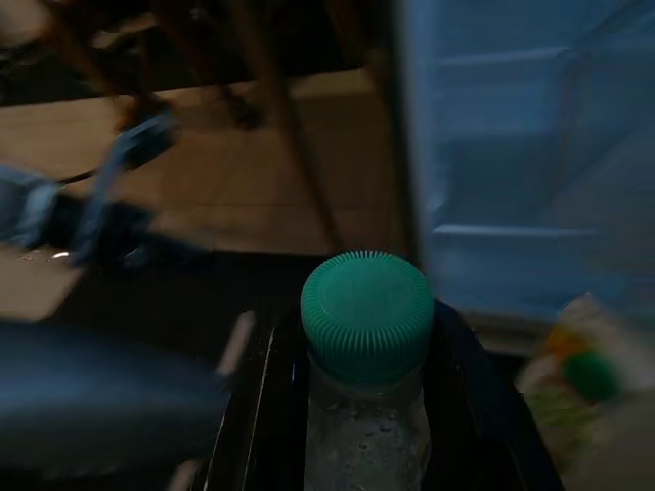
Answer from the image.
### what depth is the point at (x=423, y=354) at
About 8.5 centimetres

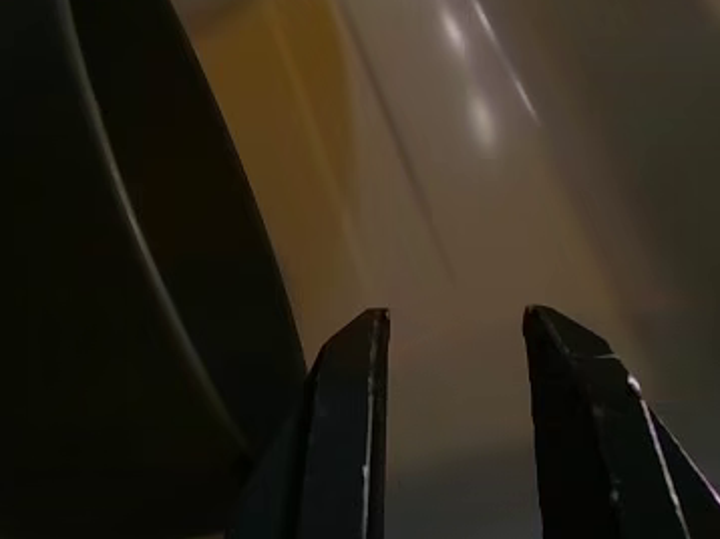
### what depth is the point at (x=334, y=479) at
About 7.2 centimetres

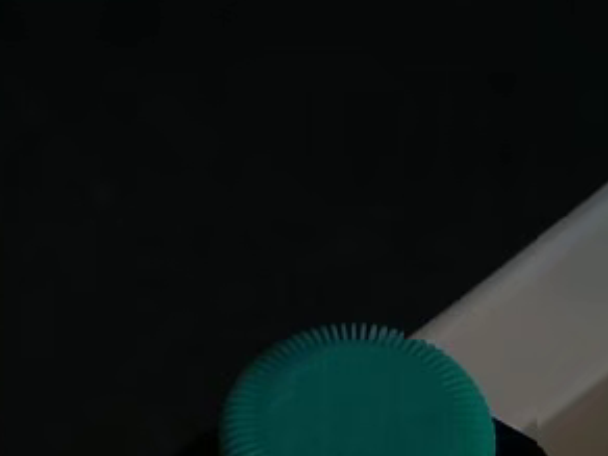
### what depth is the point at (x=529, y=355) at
About 65.0 centimetres

